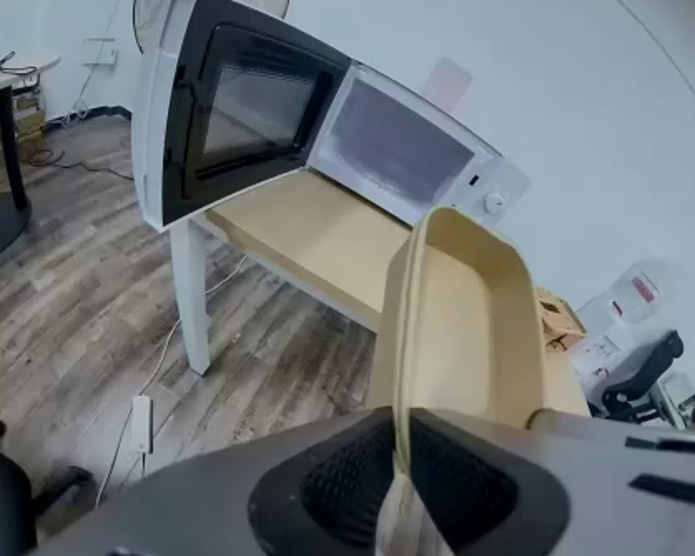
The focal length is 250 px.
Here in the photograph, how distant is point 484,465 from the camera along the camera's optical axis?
0.055 metres

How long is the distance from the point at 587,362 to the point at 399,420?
77.41 inches

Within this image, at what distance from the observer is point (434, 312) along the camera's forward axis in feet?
0.512

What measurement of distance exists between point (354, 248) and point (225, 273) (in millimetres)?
996

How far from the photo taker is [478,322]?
0.548 feet

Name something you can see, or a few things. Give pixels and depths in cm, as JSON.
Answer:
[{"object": "microwave", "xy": [366, 137], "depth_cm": 49.3}]

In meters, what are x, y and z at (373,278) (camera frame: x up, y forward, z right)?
(-0.001, 0.398, 0.040)

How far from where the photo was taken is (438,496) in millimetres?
77

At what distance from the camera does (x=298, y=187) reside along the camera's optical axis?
1.618 ft

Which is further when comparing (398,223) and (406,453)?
(398,223)

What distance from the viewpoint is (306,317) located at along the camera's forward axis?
125.5 cm

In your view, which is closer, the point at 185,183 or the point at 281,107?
the point at 185,183

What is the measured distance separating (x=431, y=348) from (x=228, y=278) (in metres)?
1.234

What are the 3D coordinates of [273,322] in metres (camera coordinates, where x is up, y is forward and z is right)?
(-0.201, 1.158, -0.344)

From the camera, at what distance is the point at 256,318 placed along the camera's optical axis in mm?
1134

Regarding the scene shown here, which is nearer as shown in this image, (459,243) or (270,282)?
(459,243)

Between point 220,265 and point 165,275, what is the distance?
0.263 meters

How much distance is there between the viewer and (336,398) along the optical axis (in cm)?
103.2
